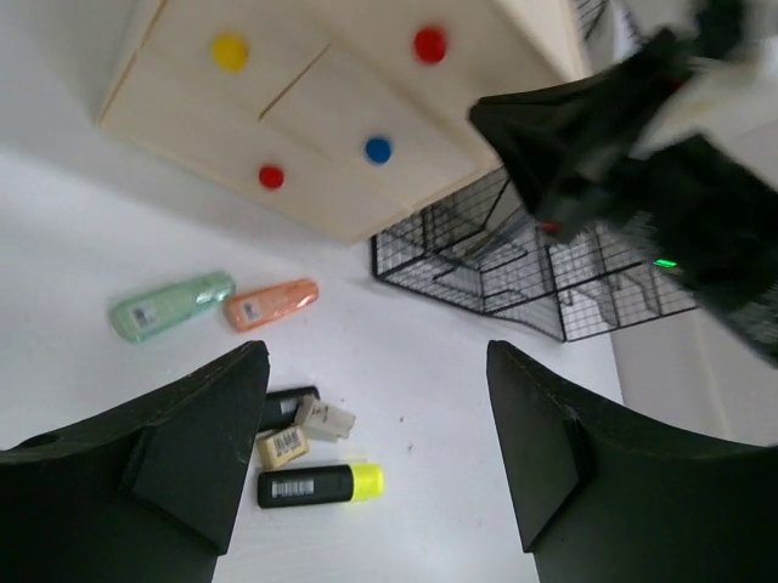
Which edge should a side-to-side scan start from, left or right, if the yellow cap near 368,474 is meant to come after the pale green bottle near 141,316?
left

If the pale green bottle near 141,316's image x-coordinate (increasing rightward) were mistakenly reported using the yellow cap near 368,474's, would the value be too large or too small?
too large

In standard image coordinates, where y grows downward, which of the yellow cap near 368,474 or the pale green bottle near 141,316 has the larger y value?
the yellow cap

